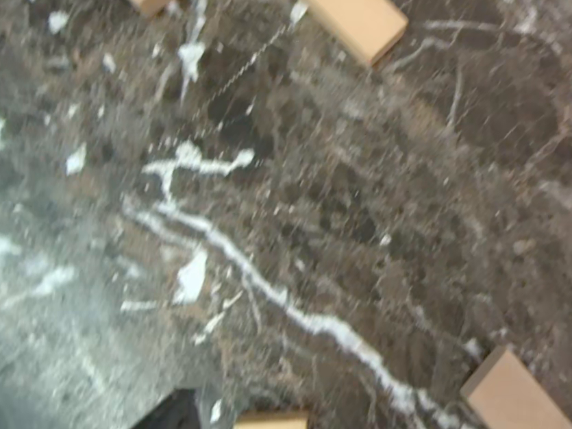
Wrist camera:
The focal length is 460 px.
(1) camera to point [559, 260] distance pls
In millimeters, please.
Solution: I'd estimate 222 millimeters.
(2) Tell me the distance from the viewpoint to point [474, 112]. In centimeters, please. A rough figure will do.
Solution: I'd estimate 23 centimeters.
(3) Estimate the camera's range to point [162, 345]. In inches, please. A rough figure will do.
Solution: 9 inches, roughly.
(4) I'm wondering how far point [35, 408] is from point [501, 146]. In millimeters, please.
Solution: About 235 millimeters, straight-line.
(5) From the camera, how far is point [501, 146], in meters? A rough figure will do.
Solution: It's 0.23 meters away.
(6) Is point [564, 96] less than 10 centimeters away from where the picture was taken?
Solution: No.
